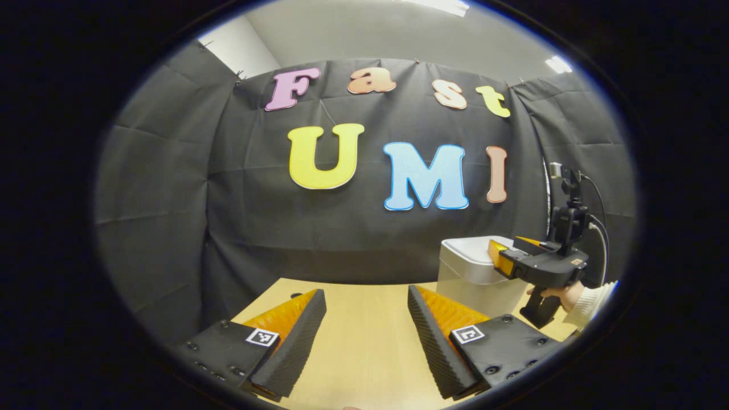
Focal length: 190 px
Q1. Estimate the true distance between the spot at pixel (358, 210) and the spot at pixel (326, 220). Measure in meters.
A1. Roughly 0.145 m.

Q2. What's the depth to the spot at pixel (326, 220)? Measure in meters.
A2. Roughly 0.760 m.

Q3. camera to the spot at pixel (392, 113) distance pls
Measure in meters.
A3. Roughly 0.734 m.

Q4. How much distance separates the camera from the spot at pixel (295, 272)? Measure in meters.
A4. Roughly 0.774 m.

